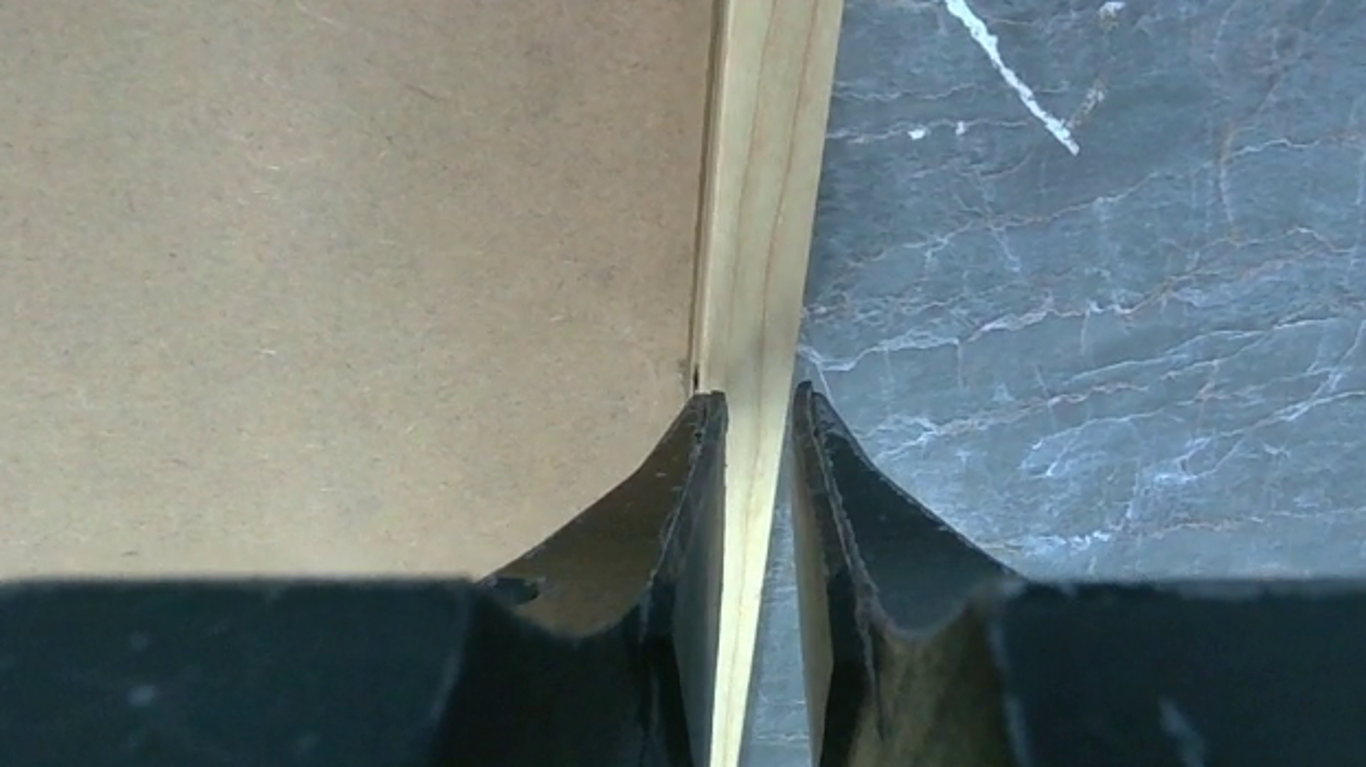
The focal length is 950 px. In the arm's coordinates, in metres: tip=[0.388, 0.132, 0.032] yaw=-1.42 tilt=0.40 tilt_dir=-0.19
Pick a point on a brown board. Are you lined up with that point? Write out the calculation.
Brown board: at (279, 23)
Spot straight below the gripper: (745, 353)
Gap right in the image ≈ -0.062 m
Gap up in the image ≈ 0.059 m
Image right, in the arm's axes = (cos(yaw), sin(yaw)) = (cos(-1.42), sin(-1.42)) = (0.150, -0.989)
Image up, in the arm's axes = (-sin(yaw), cos(yaw)) = (0.989, 0.150)
Move = gap right × image right + gap up × image up = -0.062 × (0.150, -0.989) + 0.059 × (0.989, 0.150) = (0.049, 0.070) m
New position = tip + move = (0.388, 0.132) + (0.049, 0.070) = (0.437, 0.202) m
Length of the move = √(0.049² + 0.070²) = 0.085 m
Lined up (within 0.02 m)? 0.085 ≥ 0.02, so no
